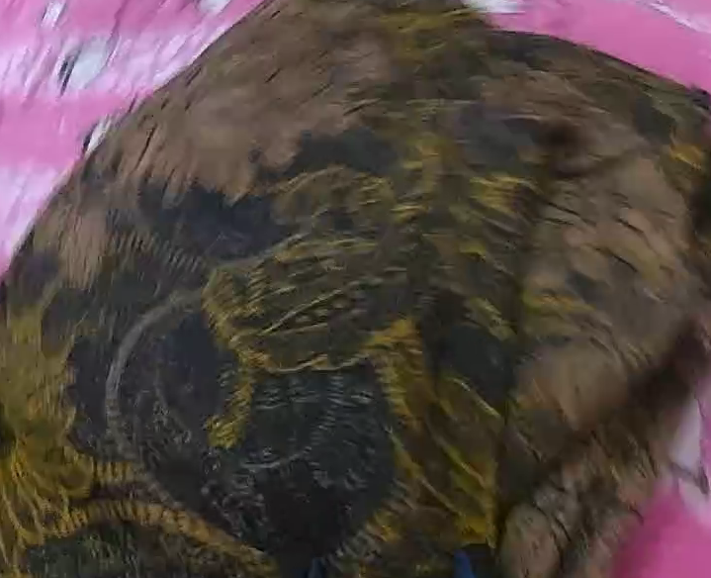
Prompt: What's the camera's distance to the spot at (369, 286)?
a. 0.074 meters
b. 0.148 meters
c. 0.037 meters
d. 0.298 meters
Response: b.

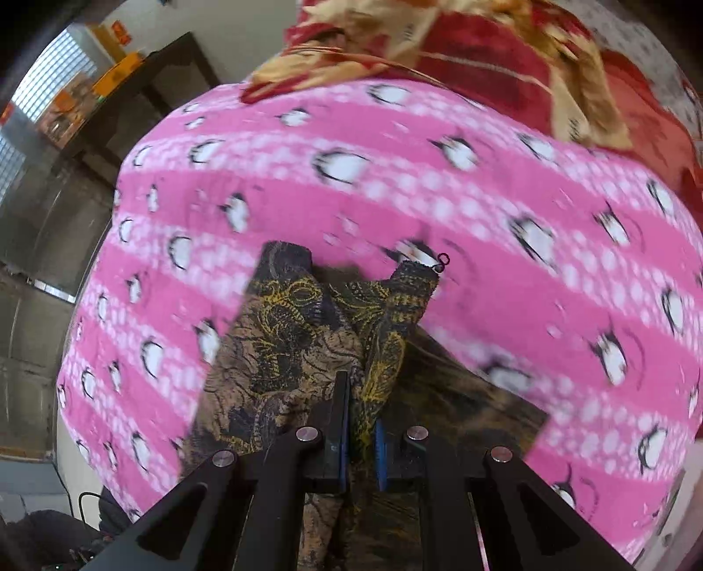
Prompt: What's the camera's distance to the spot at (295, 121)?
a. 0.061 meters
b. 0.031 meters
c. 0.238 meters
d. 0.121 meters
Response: c.

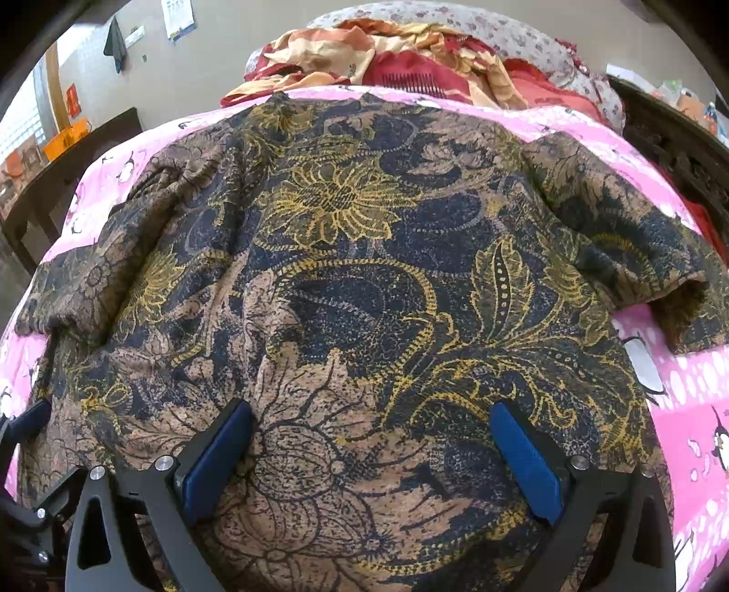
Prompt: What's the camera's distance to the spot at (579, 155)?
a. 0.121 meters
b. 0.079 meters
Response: a.

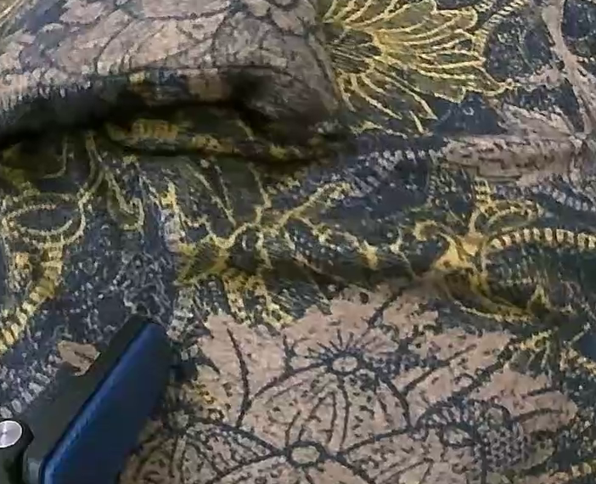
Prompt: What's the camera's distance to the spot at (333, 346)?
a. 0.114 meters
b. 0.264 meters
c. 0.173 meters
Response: a.

